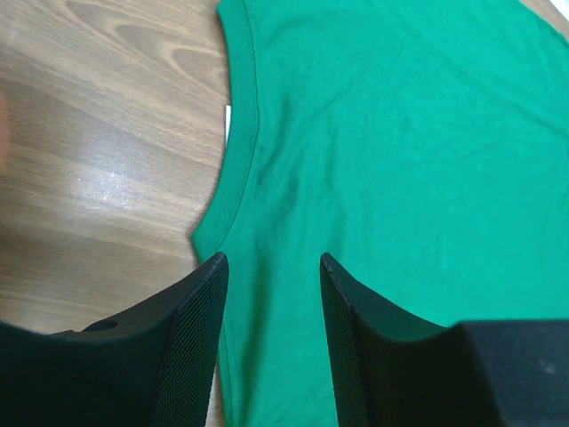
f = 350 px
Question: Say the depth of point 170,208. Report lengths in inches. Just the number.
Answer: 9.2

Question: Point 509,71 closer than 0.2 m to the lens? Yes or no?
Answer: no

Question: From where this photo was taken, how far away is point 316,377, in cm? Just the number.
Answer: 28.2

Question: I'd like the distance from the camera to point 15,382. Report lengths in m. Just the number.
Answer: 0.039

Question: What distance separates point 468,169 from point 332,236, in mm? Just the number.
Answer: 194

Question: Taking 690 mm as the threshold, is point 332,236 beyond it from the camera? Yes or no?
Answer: no

